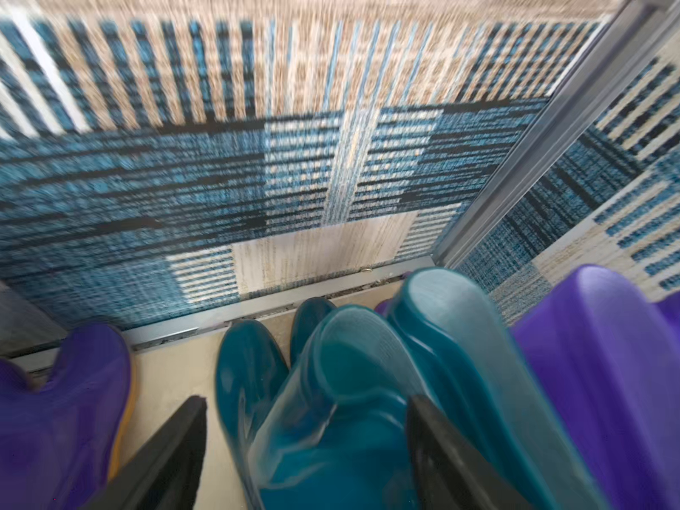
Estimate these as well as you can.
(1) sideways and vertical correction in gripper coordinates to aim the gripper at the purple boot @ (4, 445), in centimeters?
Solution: left 19.4 cm / down 9.6 cm
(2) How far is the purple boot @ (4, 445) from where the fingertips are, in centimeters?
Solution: 22.1 cm
